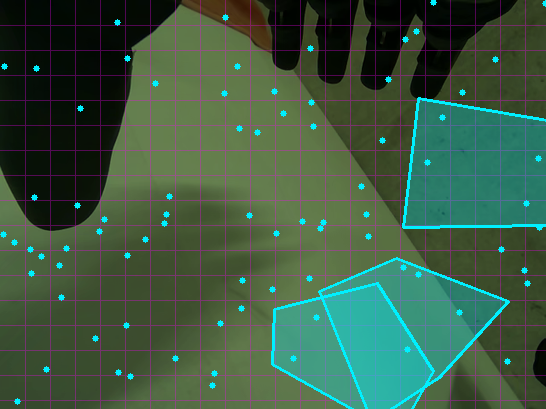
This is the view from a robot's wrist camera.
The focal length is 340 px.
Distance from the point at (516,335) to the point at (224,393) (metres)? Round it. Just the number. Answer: 0.59
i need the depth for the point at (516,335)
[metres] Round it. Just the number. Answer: 0.55
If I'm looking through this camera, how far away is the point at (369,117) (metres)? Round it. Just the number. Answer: 0.70
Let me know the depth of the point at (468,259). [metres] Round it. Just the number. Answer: 0.59
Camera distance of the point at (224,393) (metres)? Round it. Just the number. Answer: 0.17
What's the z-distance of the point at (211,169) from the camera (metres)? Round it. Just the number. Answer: 0.29
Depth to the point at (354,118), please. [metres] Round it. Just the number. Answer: 0.72
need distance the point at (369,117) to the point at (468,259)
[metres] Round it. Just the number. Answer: 0.33
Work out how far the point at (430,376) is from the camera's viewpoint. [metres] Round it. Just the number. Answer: 0.35
